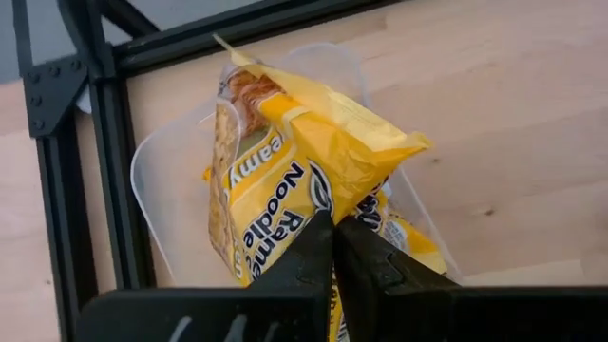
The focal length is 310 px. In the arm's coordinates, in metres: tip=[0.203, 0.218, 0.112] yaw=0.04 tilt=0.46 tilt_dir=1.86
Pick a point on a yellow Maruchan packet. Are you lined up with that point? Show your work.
Yellow Maruchan packet: at (309, 152)
Going straight down, the gripper lands at: (340, 215)
Error right in the picture: about -0.008 m
Error up in the picture: about 0.024 m
Picture right, in the arm's axes = (cos(yaw), sin(yaw)) = (cos(0.04), sin(0.04)) = (0.999, 0.040)
Picture up, in the arm's axes = (-sin(yaw), cos(yaw)) = (-0.040, 0.999)
Move = error right * picture right + error up * picture up = -0.008 * (0.999, 0.040) + 0.024 * (-0.040, 0.999) = (-0.009, 0.024) m
New position = tip + move = (0.203, 0.218) + (-0.009, 0.024) = (0.194, 0.242) m
Length of the move = sqrt((-0.009)^2 + 0.024^2) = 0.026 m
Lined up (within 0.02 m)? 0.026 >= 0.02, so no
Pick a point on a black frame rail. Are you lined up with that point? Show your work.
Black frame rail: at (98, 69)
Going straight down, the gripper lands at: (340, 215)
Error right in the picture: about -0.186 m
Error up in the picture: about 0.113 m
Picture right, in the arm's axes = (cos(yaw), sin(yaw)) = (cos(0.04), sin(0.04)) = (0.999, 0.040)
Picture up, in the arm's axes = (-sin(yaw), cos(yaw)) = (-0.040, 0.999)
Move = error right * picture right + error up * picture up = -0.186 * (0.999, 0.040) + 0.113 * (-0.040, 0.999) = (-0.190, 0.105) m
New position = tip + move = (0.203, 0.218) + (-0.190, 0.105) = (0.013, 0.323) m
Length of the move = sqrt((-0.190)^2 + 0.105^2) = 0.217 m
Lined up (within 0.02 m)? 0.217 >= 0.02, so no
